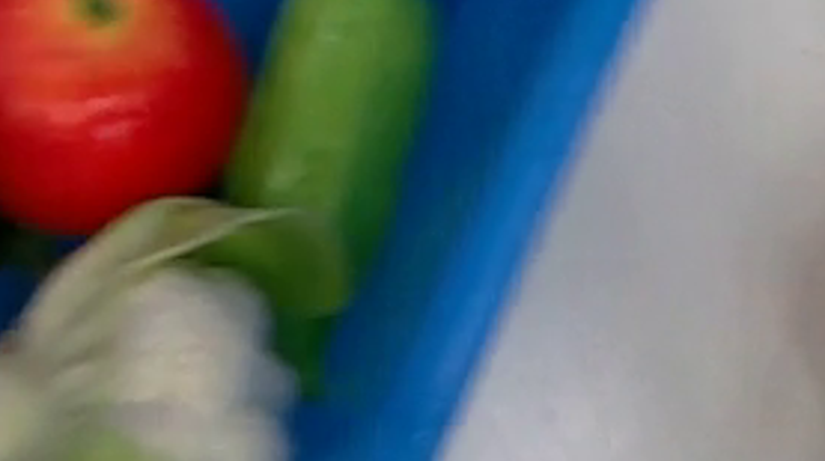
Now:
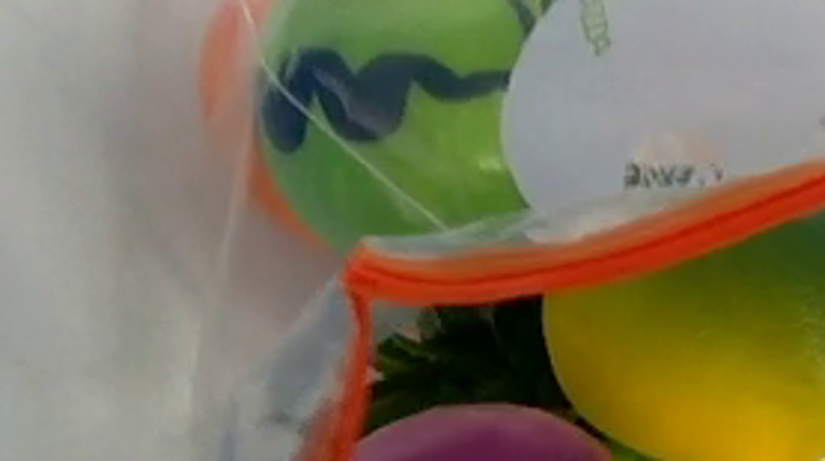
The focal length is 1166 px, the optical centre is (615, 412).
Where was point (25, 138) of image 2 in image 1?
[747, 284]
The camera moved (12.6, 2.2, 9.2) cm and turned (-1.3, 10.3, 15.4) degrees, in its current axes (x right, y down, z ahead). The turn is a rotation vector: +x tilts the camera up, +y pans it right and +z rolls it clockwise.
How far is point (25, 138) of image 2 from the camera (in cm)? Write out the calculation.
Same point in image 1: (747, 284)
Lens distortion: small
With the camera's turn undone = (747, 284) rotated by (1.3, -10.3, -15.4) degrees = (497, 255)
Shift in x = 497 - 25 = 472 px
Pixels from centre = 497 - 615 = -118 px
Depth = (focal length × move right - pixels from centre × move ahead) / shift = (1166 × 12.6 - (-118) × 9.2) / 472 = (14691.6 - (-1085.6)) / 472 = 15777.2 / 472 = 33.4 cm
